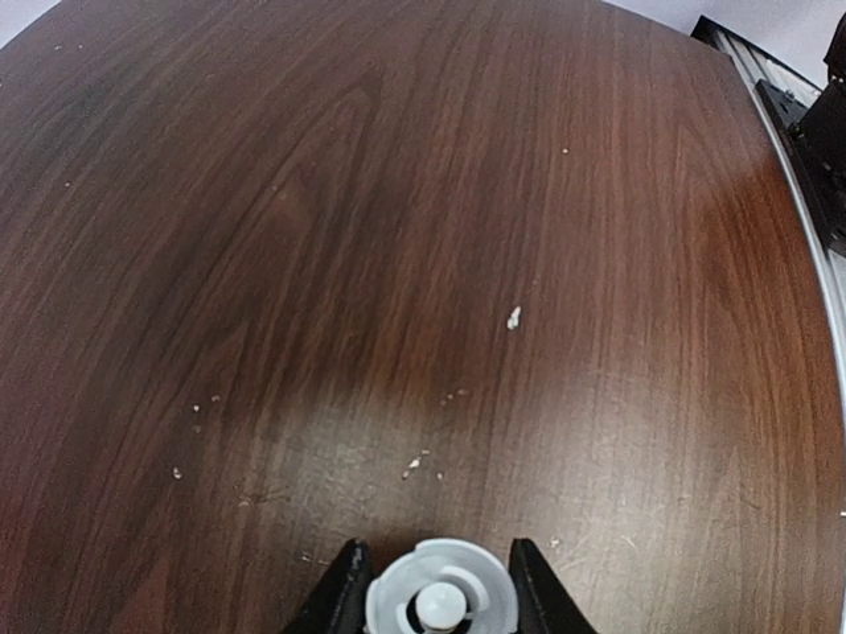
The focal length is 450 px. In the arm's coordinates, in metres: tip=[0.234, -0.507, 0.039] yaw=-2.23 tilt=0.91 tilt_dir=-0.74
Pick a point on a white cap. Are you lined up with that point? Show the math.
White cap: pixel (442, 604)
Where the gripper would land, going straight down: (439, 560)
Gap right in the image ≈ -0.001 m
Gap up in the image ≈ -0.008 m
Image right, in the arm's axes = (cos(yaw), sin(yaw)) = (cos(-2.23), sin(-2.23)) = (-0.612, -0.790)
Image up, in the arm's axes = (-sin(yaw), cos(yaw)) = (0.790, -0.612)
Move = gap right × image right + gap up × image up = -0.001 × (-0.612, -0.790) + (-0.008) × (0.790, -0.612) = (-0.006, 0.006) m
Target = tip + move = (0.234, -0.507) + (-0.006, 0.006) = (0.228, -0.501) m
Distance to move = √((-0.006)² + 0.006²) = 0.008 m
Lined up (within 0.02 m)? 0.008 < 0.02, so yes
